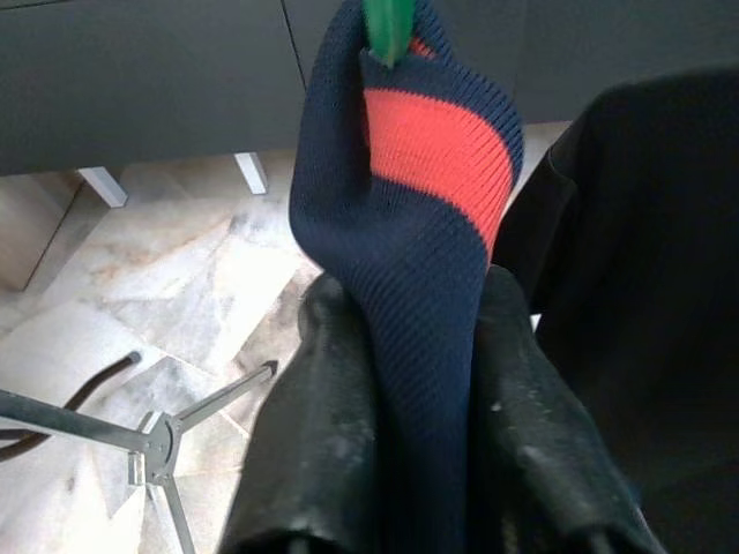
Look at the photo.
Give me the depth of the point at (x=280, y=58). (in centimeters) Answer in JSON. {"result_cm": 74.0}
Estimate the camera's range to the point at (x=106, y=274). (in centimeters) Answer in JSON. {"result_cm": 105.7}
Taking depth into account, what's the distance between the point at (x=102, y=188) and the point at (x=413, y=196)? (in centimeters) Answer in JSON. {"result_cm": 124.5}
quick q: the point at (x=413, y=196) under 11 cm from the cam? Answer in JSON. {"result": true}
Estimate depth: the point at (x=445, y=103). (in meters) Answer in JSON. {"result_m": 0.064}
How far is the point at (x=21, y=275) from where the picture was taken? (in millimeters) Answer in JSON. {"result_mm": 1042}
